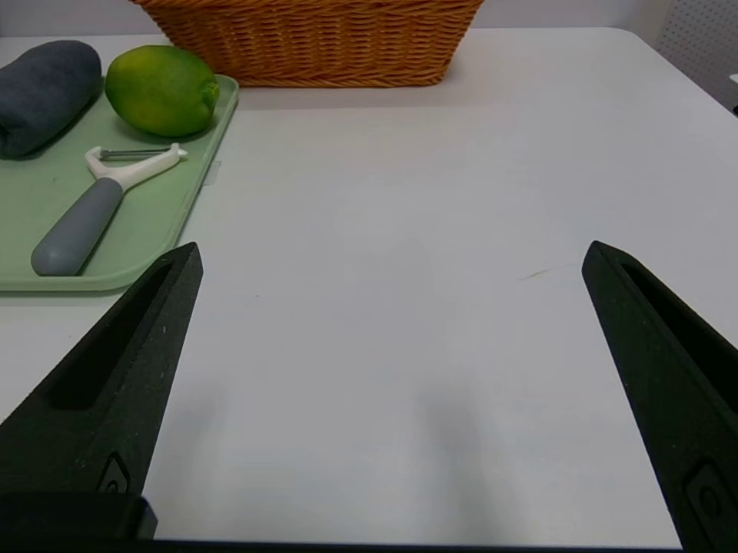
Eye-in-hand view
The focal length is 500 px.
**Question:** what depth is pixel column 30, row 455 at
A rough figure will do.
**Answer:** 7 centimeters.

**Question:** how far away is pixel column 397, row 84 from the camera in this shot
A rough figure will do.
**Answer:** 46 centimeters.

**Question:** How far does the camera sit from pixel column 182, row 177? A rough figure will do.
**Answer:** 33 centimeters.

